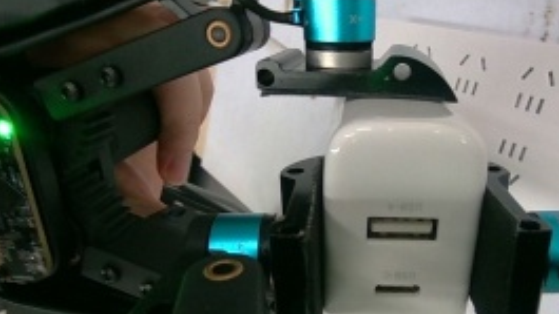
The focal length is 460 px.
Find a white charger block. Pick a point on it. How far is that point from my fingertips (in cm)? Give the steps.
Where the fingertips would meet: at (381, 222), depth ≈ 11.2 cm
White charger block: at (406, 163), depth ≈ 8.9 cm
Ahead = object depth - fingertip depth = 8.9 - 11.2 = -2.3 cm
Right of the fingertips ≈ 0.3 cm
Down from the fingertips ≈ -1.3 cm
Distance = √(ahead² + right² + down²) = √((-2.3)² + 0.3² + (-1.3)²) = 2.7 cm
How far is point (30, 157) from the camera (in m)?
0.11
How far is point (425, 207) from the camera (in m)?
0.09
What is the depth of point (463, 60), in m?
0.27
